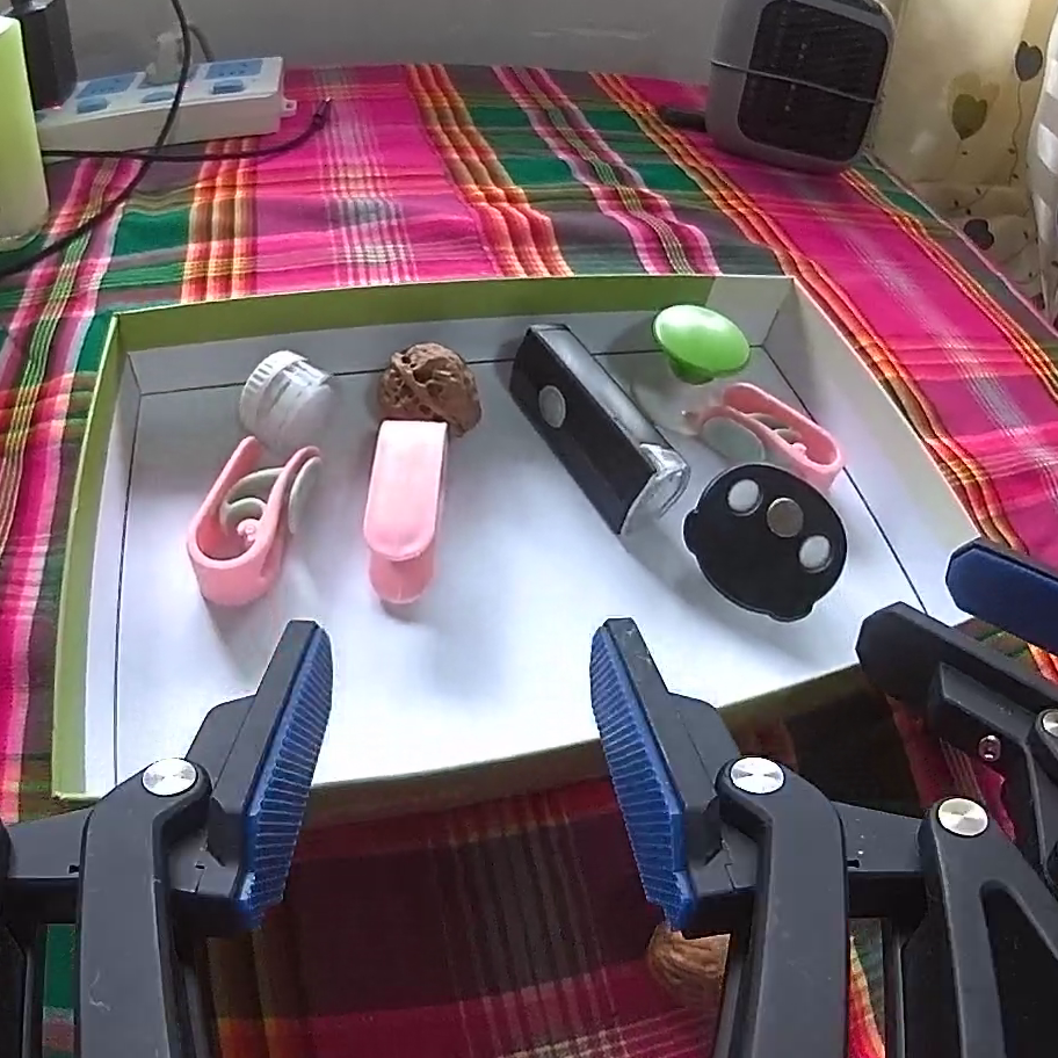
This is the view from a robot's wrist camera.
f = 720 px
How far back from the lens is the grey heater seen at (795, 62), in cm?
35 cm.
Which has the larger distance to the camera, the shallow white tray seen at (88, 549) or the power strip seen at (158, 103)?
The power strip.
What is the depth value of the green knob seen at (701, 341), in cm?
22 cm.
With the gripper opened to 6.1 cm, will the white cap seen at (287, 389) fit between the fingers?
Yes.
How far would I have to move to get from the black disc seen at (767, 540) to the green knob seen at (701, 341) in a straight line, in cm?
7 cm.
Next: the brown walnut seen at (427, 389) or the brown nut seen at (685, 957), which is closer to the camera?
The brown nut.
